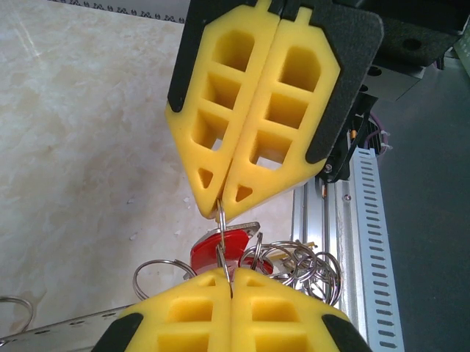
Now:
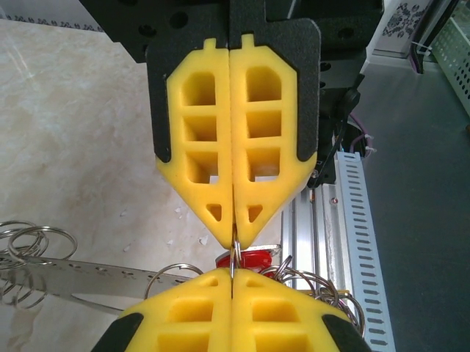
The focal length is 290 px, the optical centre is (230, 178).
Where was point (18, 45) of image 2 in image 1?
[25, 21]
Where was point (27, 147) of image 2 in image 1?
[33, 127]
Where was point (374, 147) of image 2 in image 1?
[390, 144]
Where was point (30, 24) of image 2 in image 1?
[38, 0]
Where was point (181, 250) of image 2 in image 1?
[188, 241]
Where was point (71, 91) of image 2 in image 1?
[79, 71]
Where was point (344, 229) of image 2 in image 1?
[356, 227]
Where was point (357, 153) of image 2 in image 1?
[372, 150]
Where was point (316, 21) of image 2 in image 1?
moved
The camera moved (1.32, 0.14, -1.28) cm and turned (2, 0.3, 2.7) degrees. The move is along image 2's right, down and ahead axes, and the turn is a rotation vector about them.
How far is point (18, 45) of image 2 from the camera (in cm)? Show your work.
Match in image 1: (25, 21)
Lens distortion: small
With the camera's turn undone = (25, 21) rotated by (-2, -0.3, -2.7) degrees = (19, 43)
Parallax in y = 43 − 45 = -2 px, too small to triangulate
Depth by eye ≈ 60.2 cm
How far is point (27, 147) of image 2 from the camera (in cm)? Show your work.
Match in image 1: (33, 127)
Lens distortion: small
With the camera's turn undone = (33, 127) rotated by (-2, -0.3, -2.7) degrees = (30, 147)
Parallax in x = 30 − 27 = 3 px, too small to triangulate
Depth by eye ≈ 44.8 cm
